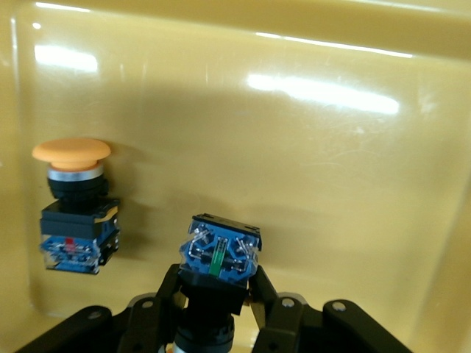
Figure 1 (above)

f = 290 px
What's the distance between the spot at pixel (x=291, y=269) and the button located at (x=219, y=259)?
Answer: Looks like 3.3 inches.
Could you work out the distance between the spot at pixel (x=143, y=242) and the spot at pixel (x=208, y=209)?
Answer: About 2.1 inches.
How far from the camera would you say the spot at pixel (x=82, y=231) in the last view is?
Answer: It's 6.5 inches away.
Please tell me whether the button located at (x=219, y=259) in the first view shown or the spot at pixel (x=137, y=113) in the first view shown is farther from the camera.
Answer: The spot at pixel (x=137, y=113) in the first view shown.
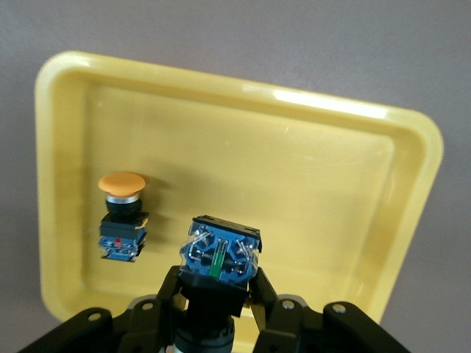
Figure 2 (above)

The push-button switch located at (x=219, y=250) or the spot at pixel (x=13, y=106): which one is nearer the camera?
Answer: The push-button switch located at (x=219, y=250), by the look of it.
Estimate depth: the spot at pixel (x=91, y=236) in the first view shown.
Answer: Somewhere near 6.5 inches.
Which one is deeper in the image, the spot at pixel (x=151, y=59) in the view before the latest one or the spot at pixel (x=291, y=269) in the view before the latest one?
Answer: The spot at pixel (x=291, y=269) in the view before the latest one is further.
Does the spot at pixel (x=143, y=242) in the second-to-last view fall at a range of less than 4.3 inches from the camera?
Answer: no
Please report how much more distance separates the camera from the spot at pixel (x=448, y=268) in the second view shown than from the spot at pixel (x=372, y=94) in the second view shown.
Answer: 1.7 inches more distance.
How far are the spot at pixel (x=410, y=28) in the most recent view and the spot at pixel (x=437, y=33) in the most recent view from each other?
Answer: Close to 0.9 inches.
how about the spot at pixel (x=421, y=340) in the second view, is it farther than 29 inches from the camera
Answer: no
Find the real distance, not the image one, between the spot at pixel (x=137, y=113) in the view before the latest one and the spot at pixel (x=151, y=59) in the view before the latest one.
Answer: About 1.3 inches.
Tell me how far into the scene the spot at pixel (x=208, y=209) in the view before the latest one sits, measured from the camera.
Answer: 7.4 inches.
